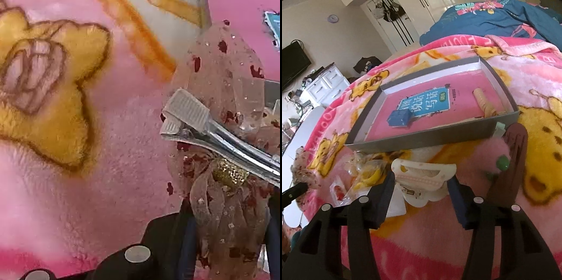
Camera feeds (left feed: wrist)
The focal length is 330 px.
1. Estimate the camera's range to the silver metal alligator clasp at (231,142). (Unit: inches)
approx. 3.7 in
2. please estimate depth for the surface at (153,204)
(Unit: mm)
approx. 190 mm
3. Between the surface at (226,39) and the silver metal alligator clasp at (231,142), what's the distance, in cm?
approx. 3.9 cm
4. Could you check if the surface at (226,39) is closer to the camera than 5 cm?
no
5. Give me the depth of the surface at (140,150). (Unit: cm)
approx. 21.3 cm
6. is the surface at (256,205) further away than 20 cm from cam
no
